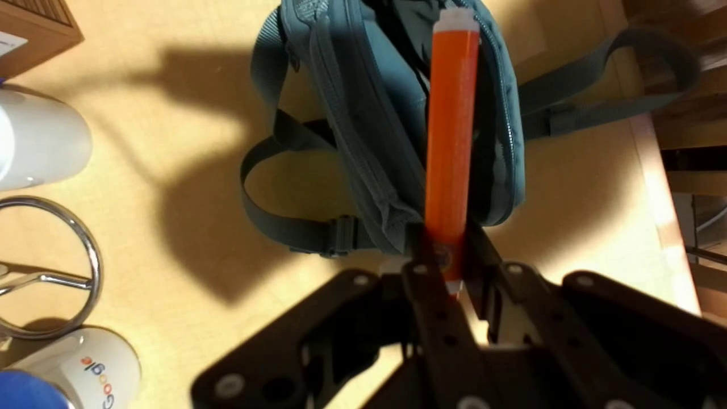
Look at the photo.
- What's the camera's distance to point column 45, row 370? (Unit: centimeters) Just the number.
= 32.2
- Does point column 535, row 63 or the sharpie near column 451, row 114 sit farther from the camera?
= point column 535, row 63
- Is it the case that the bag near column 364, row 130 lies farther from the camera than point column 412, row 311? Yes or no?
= Yes
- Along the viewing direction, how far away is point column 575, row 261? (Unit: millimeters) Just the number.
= 369
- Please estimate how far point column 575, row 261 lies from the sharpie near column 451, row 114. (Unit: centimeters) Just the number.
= 28.5
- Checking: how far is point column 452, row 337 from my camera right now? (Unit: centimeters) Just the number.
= 9.0
